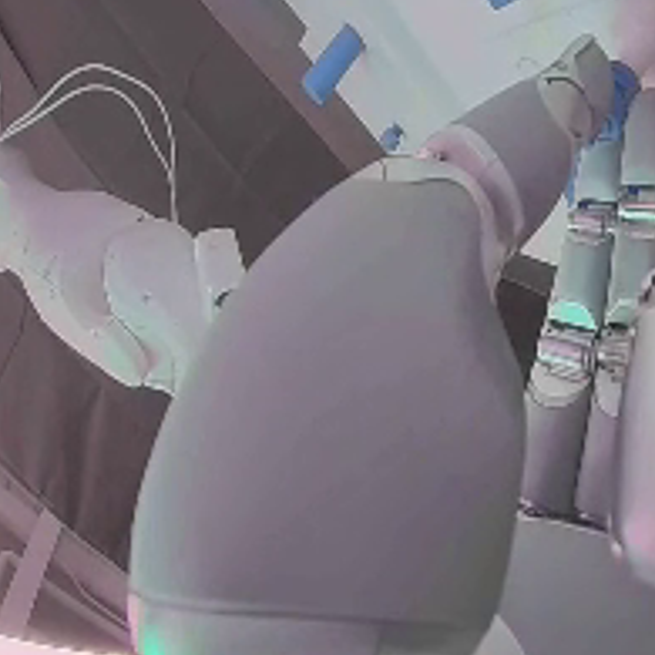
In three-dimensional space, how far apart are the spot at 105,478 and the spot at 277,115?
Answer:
~103.2 centimetres
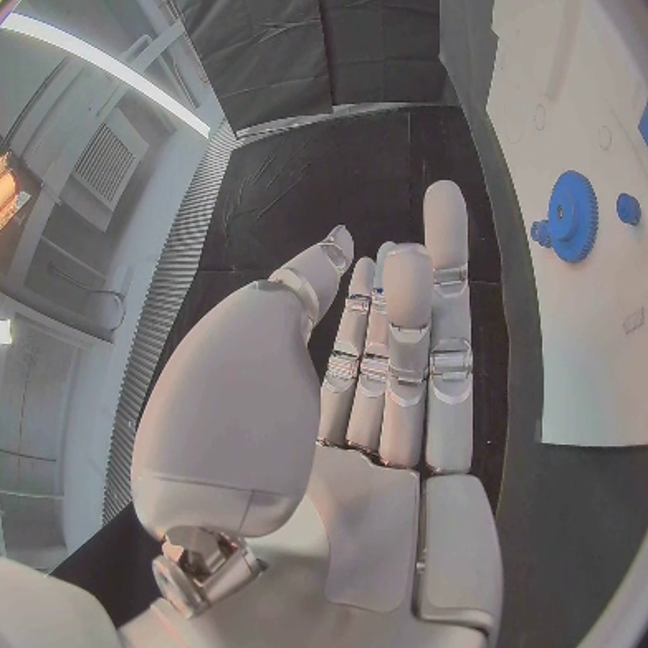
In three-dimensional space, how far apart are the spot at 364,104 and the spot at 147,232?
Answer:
~164.7 centimetres
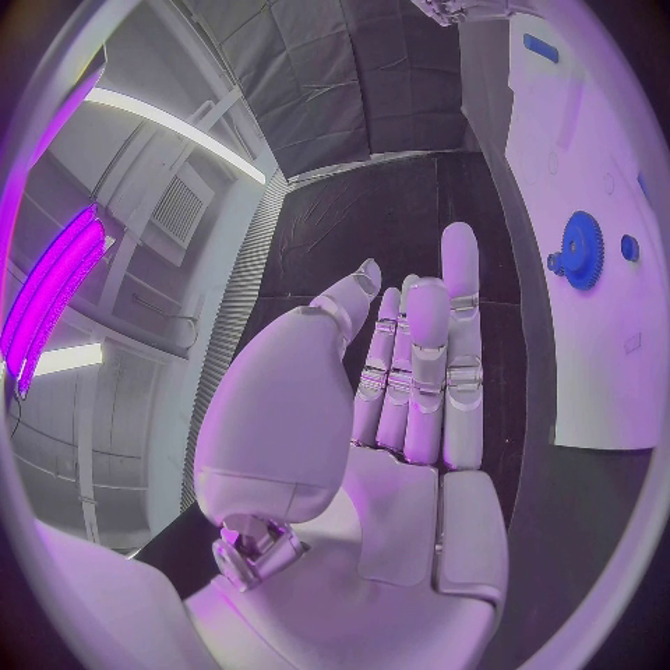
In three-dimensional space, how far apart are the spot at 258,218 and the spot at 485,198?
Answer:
~160.9 centimetres
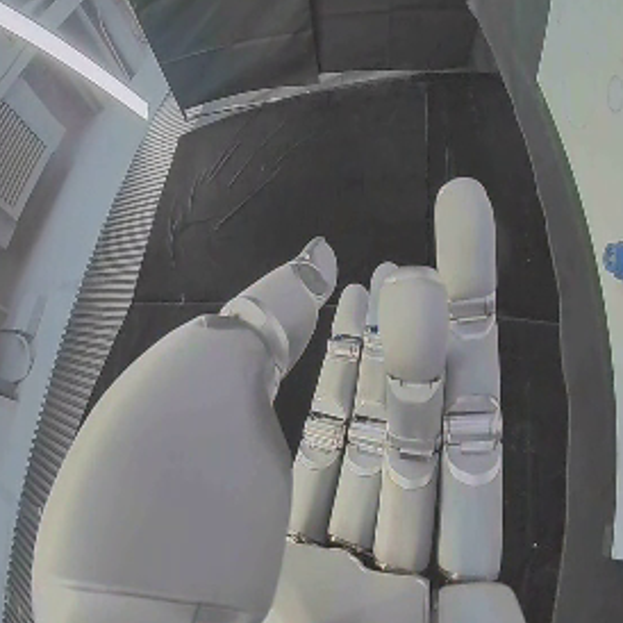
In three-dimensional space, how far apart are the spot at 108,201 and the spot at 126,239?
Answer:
~40.1 centimetres
